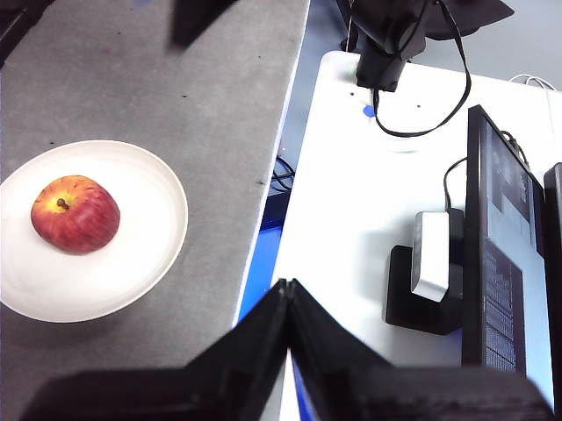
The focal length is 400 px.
The spot at (14, 91) or the spot at (491, 148), farther from camera?
The spot at (14, 91)
Relative to the spot at (512, 253), how far back does the spot at (13, 216) sit, in cm?
7 centimeters
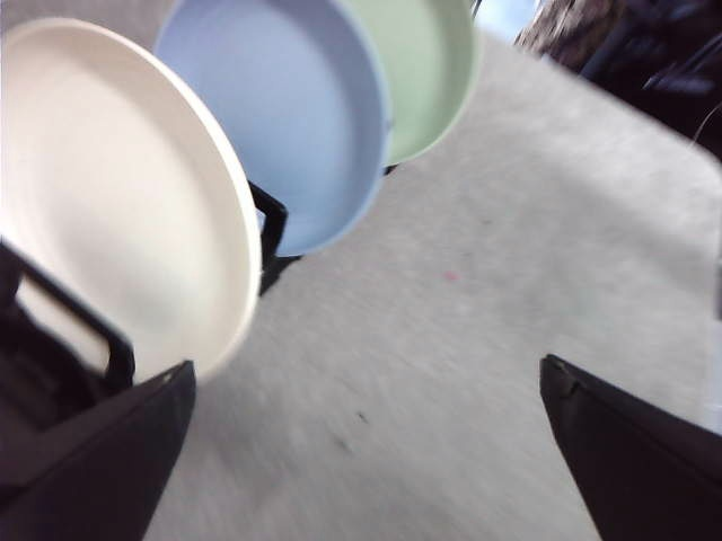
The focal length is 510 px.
The spot at (493, 343) or the spot at (447, 486), farther from camera?
The spot at (493, 343)
Relative to the spot at (297, 513), how far back does the spot at (510, 470) sit, in cm?
5 centimeters
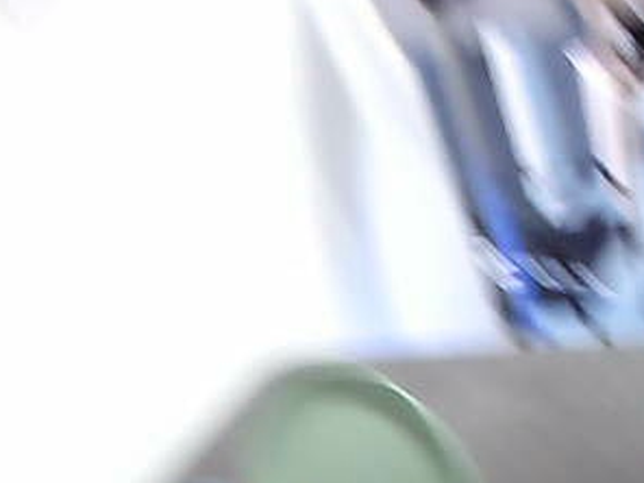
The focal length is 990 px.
The spot at (94, 462) or the spot at (418, 166), farther from camera?
The spot at (418, 166)
Relative to the spot at (94, 338), how far back does the spot at (331, 172) sit, in cm?
41 centimeters
